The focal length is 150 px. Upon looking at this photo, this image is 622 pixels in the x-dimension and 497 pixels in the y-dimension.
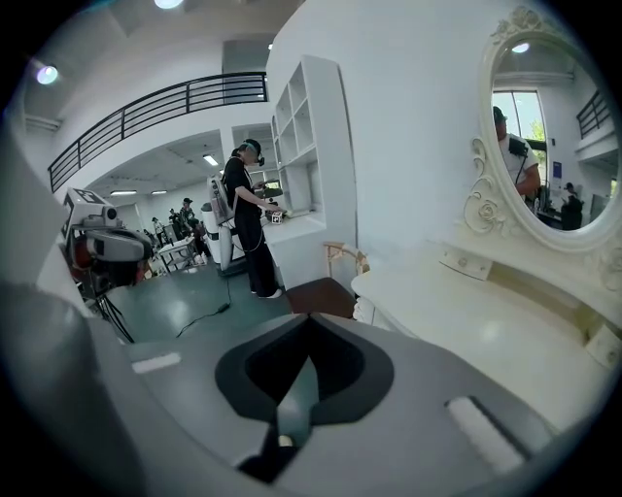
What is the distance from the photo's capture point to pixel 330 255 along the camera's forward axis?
3.146 feet

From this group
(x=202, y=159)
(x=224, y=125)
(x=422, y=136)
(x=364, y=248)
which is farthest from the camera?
(x=202, y=159)

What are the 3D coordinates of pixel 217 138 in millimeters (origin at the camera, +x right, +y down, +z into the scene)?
(-2076, -2334, 2438)

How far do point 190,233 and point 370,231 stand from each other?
3.675 metres

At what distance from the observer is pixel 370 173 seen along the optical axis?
0.825 meters

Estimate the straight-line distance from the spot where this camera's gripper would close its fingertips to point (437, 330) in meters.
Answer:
0.351

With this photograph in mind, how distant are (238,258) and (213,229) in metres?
0.565

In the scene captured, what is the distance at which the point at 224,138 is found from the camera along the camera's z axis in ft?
6.902

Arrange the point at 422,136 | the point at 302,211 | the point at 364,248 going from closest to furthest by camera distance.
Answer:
1. the point at 422,136
2. the point at 364,248
3. the point at 302,211

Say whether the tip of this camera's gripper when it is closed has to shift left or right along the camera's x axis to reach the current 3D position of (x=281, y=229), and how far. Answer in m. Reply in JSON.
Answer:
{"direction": "left", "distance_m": 0.228}

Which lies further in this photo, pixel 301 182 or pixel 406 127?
pixel 301 182

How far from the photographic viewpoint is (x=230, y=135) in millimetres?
2130

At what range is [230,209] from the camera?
1.044 m

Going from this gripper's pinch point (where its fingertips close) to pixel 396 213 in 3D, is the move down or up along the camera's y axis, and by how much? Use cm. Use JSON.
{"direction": "up", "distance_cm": 23.5}

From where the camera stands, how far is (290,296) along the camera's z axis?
3.099 ft

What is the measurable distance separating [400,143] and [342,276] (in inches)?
37.44

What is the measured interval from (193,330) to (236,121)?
334.2 cm

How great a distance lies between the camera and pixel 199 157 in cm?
293.9

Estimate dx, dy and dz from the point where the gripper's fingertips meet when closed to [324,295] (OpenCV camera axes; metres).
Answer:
(0.082, 0.274, 0.812)

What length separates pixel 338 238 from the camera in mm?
1040

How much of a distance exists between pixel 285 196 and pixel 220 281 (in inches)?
60.19

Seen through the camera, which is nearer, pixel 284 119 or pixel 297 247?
pixel 297 247

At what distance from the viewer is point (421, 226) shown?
2.079ft

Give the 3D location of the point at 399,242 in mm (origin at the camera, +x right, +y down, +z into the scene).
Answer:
(507, -18, 778)

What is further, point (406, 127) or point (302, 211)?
point (302, 211)

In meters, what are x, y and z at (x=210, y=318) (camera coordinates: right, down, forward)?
(-1.086, 0.785, 1.279)

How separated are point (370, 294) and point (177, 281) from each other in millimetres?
3015
